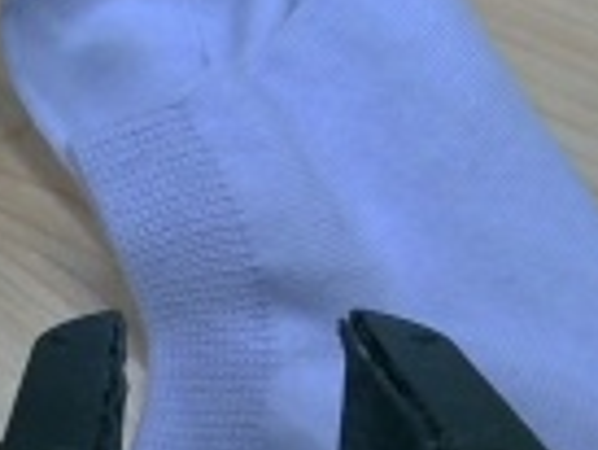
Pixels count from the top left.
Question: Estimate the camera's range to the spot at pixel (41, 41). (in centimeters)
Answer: 15.8

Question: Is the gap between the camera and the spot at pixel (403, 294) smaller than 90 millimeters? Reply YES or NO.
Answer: NO

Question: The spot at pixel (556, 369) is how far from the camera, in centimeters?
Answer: 10.6

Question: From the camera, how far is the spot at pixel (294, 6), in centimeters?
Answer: 16.0

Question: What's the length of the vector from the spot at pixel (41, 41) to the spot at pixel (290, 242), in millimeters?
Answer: 71

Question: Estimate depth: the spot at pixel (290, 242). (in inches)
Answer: 4.3

